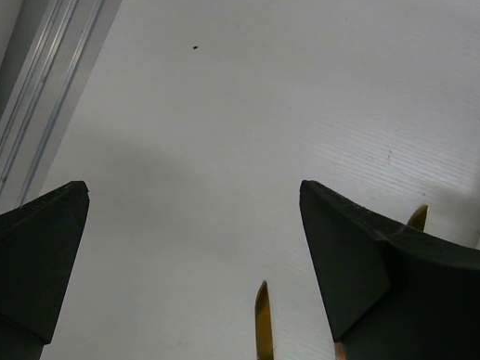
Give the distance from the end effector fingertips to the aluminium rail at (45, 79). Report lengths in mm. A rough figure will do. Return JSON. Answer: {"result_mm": 333}
